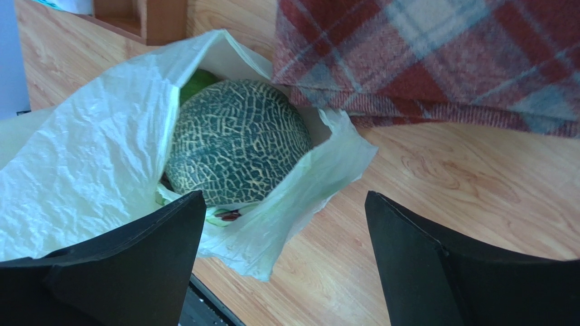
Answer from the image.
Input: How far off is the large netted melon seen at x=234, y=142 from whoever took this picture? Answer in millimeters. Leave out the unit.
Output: 187
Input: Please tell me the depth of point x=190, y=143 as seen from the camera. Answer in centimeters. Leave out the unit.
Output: 19.0
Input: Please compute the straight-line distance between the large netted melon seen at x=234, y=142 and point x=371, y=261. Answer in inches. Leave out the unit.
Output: 7.4
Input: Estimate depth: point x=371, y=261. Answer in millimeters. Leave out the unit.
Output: 285
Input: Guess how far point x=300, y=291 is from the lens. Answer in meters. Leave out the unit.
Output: 0.352
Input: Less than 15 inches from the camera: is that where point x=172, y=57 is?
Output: yes
